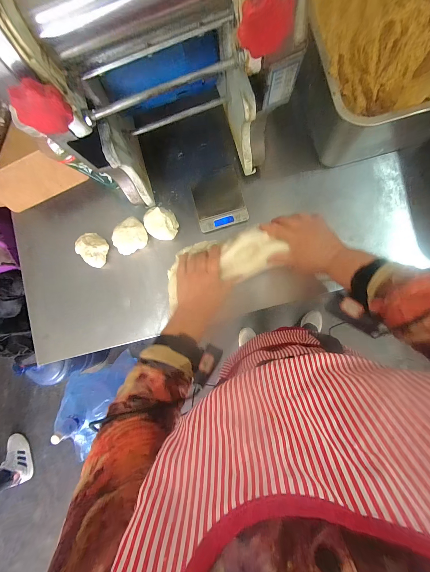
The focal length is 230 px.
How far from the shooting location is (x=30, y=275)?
554 millimetres

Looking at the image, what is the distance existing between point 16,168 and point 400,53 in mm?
754

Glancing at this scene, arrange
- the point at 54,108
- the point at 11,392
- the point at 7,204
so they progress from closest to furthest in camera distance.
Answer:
the point at 54,108
the point at 7,204
the point at 11,392

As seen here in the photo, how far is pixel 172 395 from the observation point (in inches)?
12.94

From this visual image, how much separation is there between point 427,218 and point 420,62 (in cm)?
31.9

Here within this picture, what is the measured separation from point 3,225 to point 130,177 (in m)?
0.387

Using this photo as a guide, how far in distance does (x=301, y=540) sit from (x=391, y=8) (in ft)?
2.265

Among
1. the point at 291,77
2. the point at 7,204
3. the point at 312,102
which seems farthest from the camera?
the point at 7,204

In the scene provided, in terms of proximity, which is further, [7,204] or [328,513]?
[7,204]

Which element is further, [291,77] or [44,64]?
[291,77]

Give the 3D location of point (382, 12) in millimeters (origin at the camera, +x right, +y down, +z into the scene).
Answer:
(276, -451, 376)

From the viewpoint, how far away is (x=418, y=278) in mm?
290

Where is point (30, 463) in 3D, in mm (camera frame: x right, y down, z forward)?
(-1059, 1025, 1316)

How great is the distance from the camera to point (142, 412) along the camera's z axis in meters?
0.295

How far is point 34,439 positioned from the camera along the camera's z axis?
1388mm

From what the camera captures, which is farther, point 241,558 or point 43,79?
point 43,79

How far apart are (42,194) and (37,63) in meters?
0.392

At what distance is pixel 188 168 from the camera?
51.3 cm

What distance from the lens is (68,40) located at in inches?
9.10

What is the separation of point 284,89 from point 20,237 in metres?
0.633

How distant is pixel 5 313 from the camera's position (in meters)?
0.639

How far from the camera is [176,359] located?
13.81 inches

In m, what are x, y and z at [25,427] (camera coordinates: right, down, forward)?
(-1.136, 0.849, 1.374)
